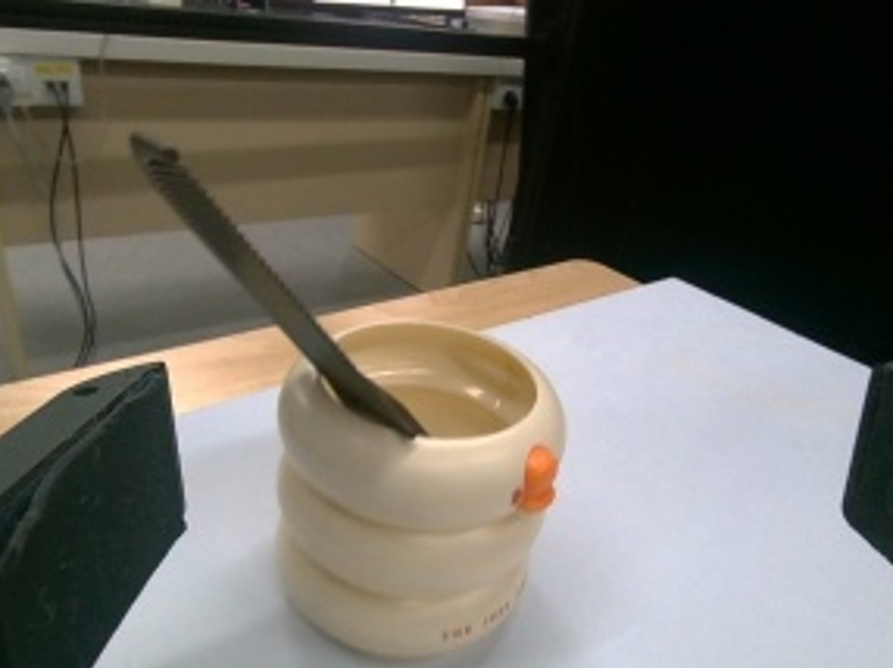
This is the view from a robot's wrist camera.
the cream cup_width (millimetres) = 97
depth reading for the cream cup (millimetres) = 213
